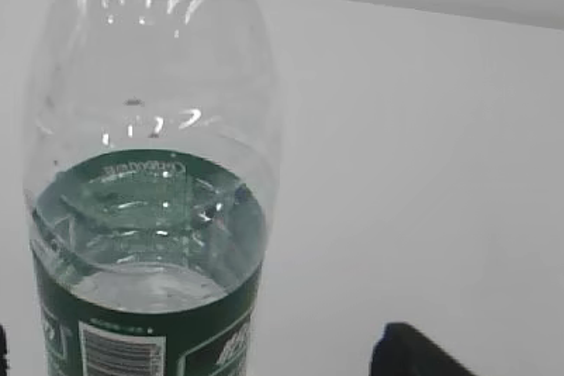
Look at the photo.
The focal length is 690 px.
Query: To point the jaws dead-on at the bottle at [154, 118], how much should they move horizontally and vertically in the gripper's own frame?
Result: Go 1.2 centimeters left and 2.9 centimeters down.
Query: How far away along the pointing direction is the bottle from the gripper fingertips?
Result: 22.4 centimeters from the fingertips.
